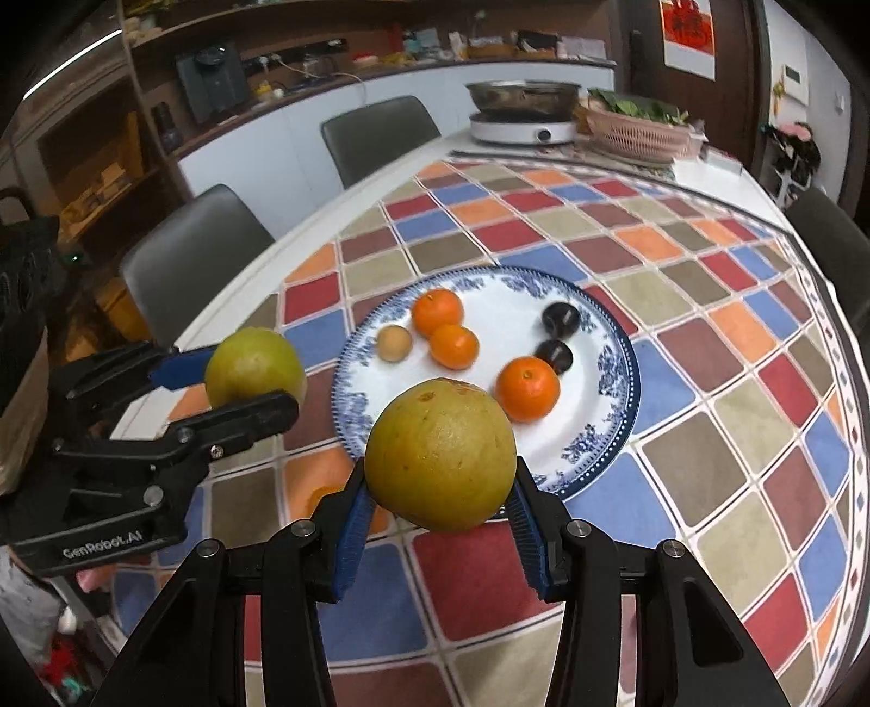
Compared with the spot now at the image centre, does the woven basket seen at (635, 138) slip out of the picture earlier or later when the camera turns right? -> later
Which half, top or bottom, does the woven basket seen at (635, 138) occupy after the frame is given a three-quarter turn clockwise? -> top
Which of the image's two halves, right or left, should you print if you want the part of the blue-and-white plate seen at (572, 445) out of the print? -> left
